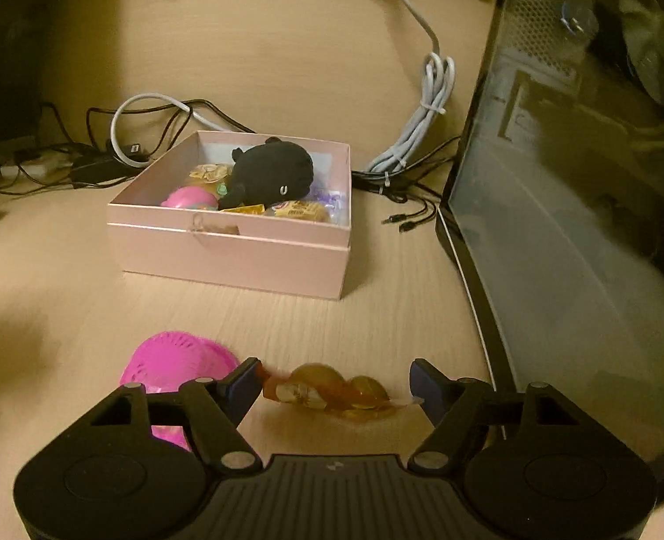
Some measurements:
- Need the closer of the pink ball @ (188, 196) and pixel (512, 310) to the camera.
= pixel (512, 310)
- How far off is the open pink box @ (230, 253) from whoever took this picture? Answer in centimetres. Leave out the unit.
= 24.5
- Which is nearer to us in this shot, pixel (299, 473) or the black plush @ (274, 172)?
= pixel (299, 473)
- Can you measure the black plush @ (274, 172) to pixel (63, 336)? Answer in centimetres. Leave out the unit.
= 25.7
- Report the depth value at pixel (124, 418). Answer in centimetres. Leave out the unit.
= 6.8
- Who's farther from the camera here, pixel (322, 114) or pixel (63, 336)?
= pixel (322, 114)
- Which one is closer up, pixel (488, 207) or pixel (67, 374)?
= pixel (67, 374)
